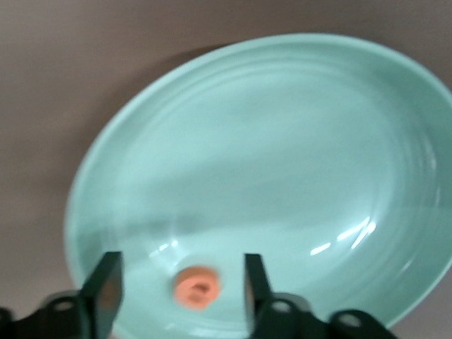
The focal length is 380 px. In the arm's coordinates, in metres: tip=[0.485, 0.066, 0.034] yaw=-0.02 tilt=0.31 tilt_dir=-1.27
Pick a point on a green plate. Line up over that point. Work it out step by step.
Green plate: pixel (315, 153)
Where the gripper would land: (181, 223)
Gap right in the picture ≈ 0.068 m
Gap up in the picture ≈ 0.037 m
Picture right, in the arm's axes = (cos(yaw), sin(yaw)) = (cos(-0.02), sin(-0.02)) = (1.000, -0.020)
Picture up, in the arm's axes = (-sin(yaw), cos(yaw)) = (0.020, 1.000)
Move = gap right × picture right + gap up × picture up = 0.068 × (1.000, -0.020) + 0.037 × (0.020, 1.000) = (0.069, 0.036) m
New position = tip + move = (0.485, 0.066) + (0.069, 0.036) = (0.554, 0.102) m
Distance to move = √(0.069² + 0.036²) = 0.078 m
Lined up already (within 0.02 m)? 0.078 ≥ 0.02, so no
